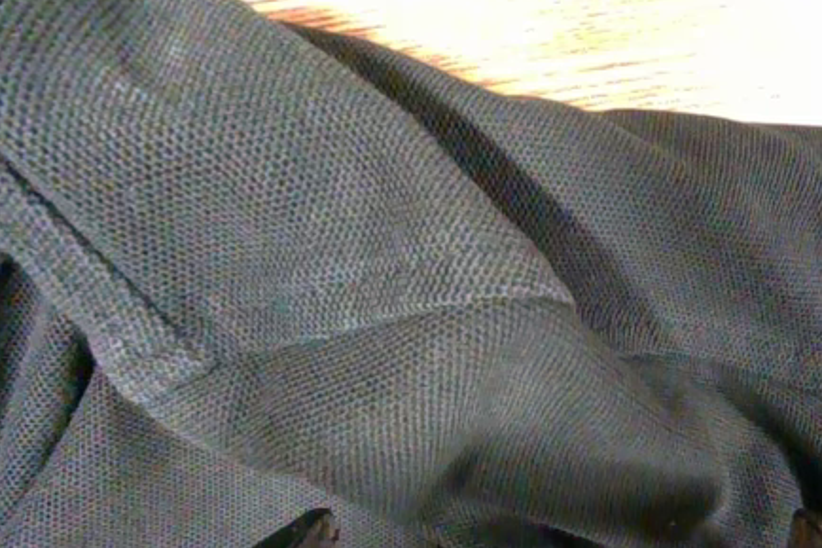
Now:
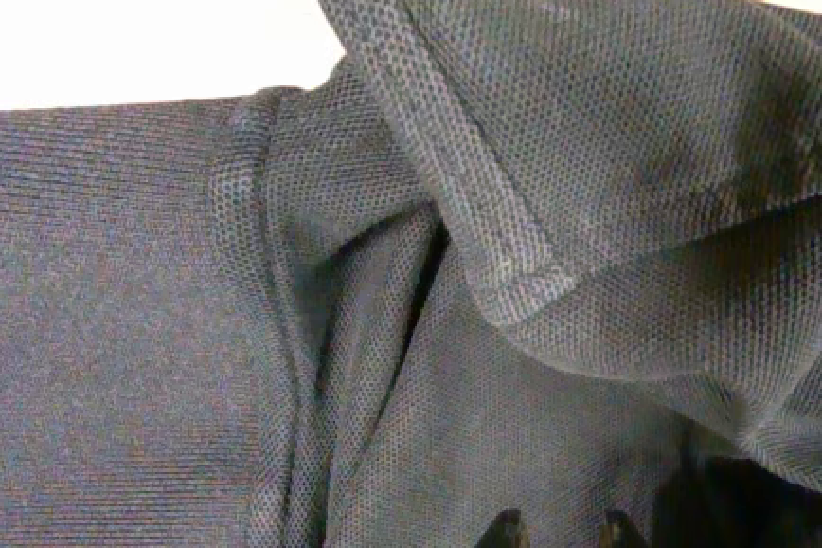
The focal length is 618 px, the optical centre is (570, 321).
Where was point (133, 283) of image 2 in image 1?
out of view
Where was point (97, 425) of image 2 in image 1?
out of view
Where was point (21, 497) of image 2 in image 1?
out of view
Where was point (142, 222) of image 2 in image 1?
out of view
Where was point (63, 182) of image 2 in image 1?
out of view
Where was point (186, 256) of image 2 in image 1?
out of view
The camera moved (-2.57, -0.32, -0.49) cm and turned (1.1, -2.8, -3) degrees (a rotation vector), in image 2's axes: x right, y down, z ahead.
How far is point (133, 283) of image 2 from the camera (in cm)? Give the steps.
In image 1: out of view, so can't triangulate
Depth ≈ 10.4 cm
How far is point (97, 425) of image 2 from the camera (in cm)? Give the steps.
In image 1: out of view, so can't triangulate
Depth ≈ 11.2 cm
